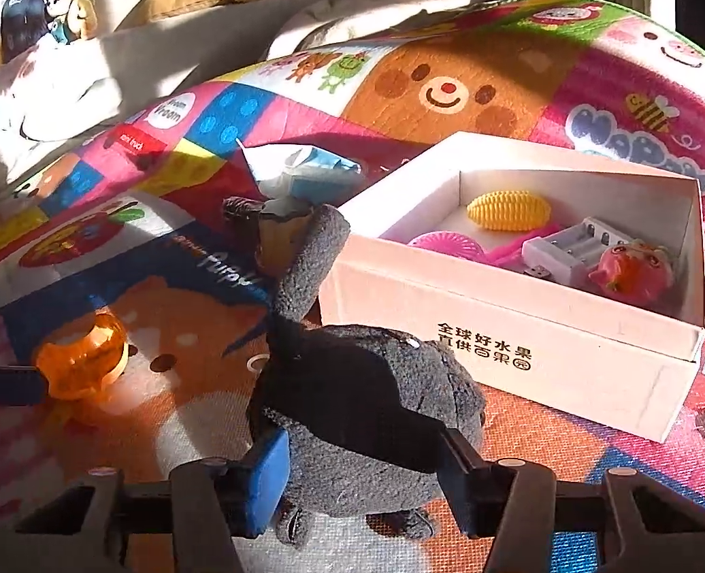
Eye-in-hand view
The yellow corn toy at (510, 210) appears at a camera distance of 362mm.
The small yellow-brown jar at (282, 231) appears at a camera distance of 341mm.
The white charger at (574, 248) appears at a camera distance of 337mm.
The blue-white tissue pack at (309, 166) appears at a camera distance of 366mm.
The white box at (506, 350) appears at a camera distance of 226mm.
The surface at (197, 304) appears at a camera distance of 332mm.
